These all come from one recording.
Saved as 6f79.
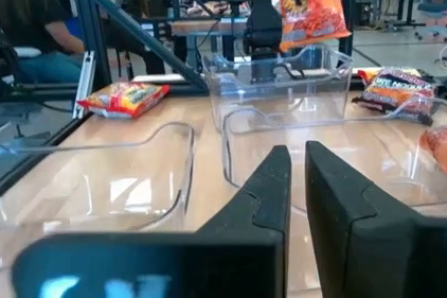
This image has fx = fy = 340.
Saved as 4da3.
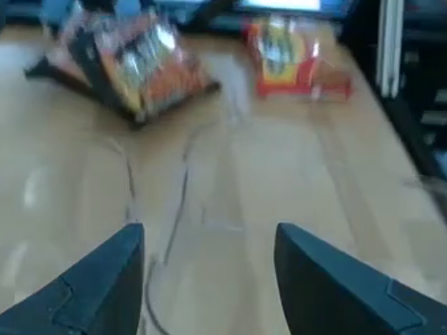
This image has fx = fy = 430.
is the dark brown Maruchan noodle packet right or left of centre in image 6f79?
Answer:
Right
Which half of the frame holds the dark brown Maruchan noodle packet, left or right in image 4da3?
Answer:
Left
